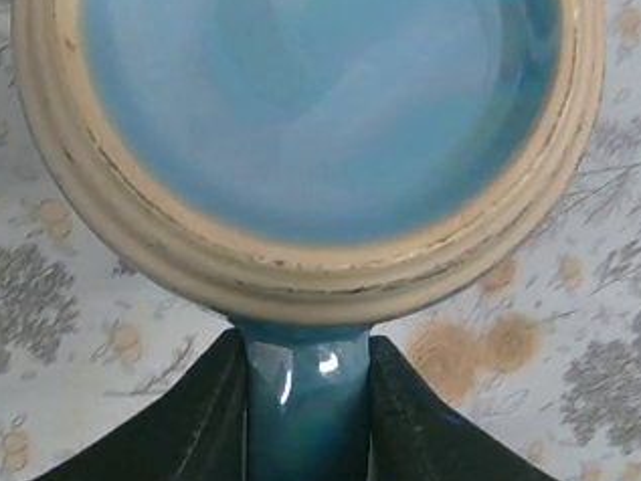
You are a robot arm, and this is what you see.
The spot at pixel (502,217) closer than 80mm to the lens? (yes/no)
No
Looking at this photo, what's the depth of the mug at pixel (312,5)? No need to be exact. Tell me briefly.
The mug at pixel (312,5) sits about 103mm away.
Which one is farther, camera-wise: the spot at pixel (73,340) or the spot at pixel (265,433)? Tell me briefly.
That would be the spot at pixel (73,340).
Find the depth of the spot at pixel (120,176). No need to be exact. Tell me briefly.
95mm or so.
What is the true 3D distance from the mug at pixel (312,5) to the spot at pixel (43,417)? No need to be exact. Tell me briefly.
roughly 268mm
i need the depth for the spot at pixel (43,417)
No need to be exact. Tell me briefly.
About 323mm.
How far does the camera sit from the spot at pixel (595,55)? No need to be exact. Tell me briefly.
Close to 108mm.
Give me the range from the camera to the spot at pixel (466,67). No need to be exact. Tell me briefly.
I'd estimate 106mm.
